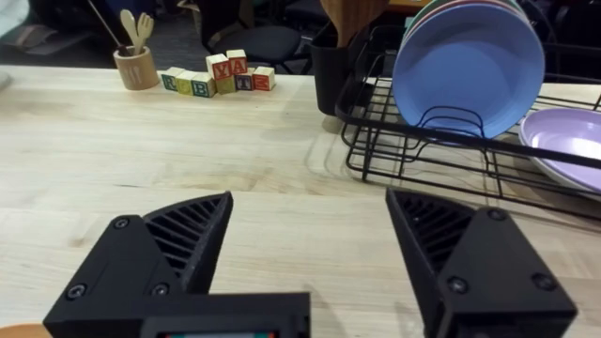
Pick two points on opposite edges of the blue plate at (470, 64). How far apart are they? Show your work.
Real size ~ 17.4 cm
Opposite edges: (398, 55), (541, 80)
Size in the image = sqrt((541 - 398)**2 + (80 - 55)**2) = 145 px
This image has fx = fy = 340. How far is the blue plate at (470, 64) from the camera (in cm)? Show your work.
Depth = focal length * real size / size in the image = 340 * 17.4 / 145 = 40.8 cm
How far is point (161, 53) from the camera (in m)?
2.71
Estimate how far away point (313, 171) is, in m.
0.44
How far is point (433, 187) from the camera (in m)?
0.41
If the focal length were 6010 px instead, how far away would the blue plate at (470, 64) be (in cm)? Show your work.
Depth = focal length * real size / size in the image = 6010 * 17.4 / 145 = 721.2 cm
